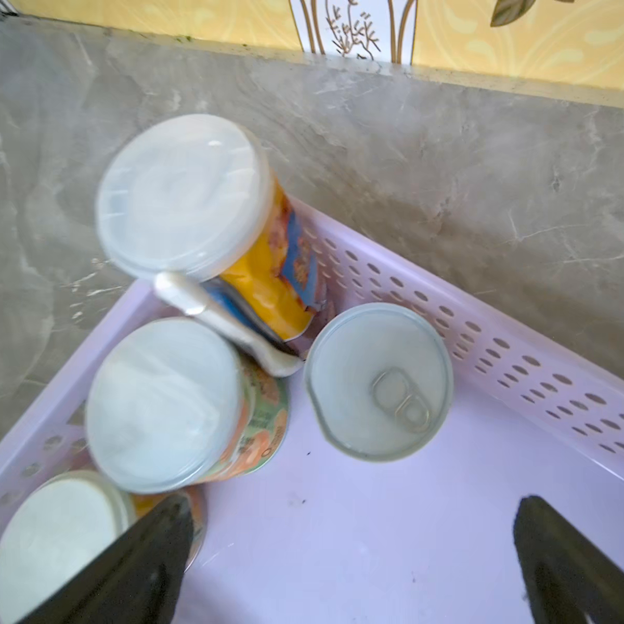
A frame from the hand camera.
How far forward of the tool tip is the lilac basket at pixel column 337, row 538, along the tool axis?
67 millimetres
